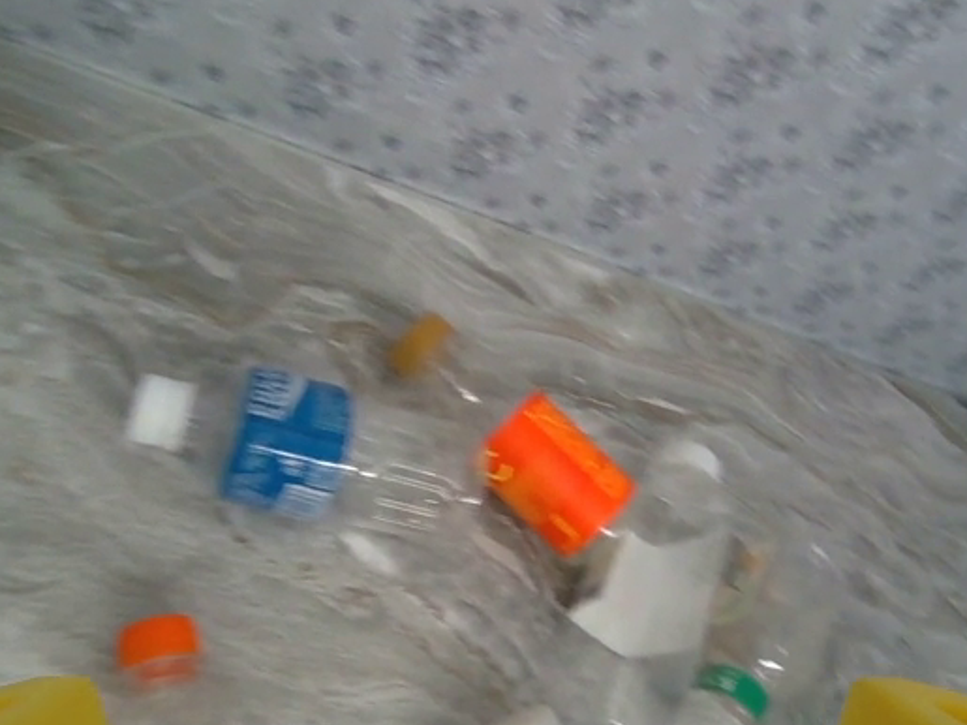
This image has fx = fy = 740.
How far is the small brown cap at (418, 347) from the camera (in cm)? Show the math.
Real size ≈ 4.1 cm
Opposite edges: (393, 375), (444, 319)
Apparent size = sqrt((444 - 393)^2 + (375 - 319)^2) = 76 px
Depth = focal length * real size / apparent size = 740 * 4.1 / 76 = 39.9 cm
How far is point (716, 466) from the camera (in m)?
0.445
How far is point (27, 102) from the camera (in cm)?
38.7
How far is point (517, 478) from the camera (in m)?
0.388
